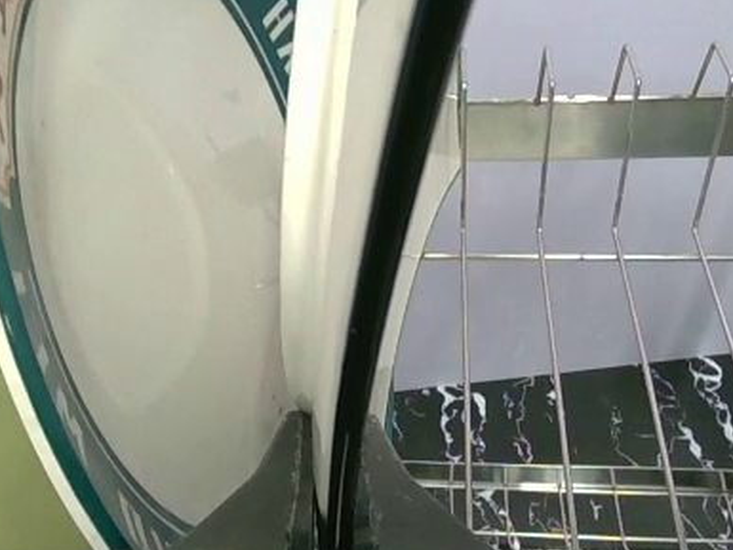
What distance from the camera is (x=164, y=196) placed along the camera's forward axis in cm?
17.0

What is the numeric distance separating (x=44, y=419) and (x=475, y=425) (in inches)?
21.62

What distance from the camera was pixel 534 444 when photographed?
0.602 metres

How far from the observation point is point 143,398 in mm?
154

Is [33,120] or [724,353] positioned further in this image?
[724,353]

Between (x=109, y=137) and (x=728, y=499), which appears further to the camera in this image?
(x=728, y=499)

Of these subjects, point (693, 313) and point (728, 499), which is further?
point (693, 313)

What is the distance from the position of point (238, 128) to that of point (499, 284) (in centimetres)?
39.1

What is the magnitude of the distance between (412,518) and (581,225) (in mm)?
472

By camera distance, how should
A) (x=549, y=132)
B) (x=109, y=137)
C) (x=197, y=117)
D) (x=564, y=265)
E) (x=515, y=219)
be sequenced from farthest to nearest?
(x=564, y=265) > (x=515, y=219) > (x=549, y=132) > (x=197, y=117) > (x=109, y=137)

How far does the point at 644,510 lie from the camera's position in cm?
55.4

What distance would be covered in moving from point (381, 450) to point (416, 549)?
38 millimetres

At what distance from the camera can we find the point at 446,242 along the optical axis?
0.517 metres

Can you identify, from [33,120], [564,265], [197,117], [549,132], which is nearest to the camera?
[33,120]

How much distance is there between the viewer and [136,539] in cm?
11.5

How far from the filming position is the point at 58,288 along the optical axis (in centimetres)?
13.3

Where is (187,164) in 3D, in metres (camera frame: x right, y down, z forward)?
(-0.043, -0.026, 0.180)

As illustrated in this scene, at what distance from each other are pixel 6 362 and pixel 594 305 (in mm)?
553

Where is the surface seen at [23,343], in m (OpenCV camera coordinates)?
(-0.046, 0.009, 0.097)

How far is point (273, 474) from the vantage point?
105mm

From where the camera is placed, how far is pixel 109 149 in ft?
0.508

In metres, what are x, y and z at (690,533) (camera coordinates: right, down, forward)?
(0.240, 0.192, 0.537)

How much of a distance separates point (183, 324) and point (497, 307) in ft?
1.455
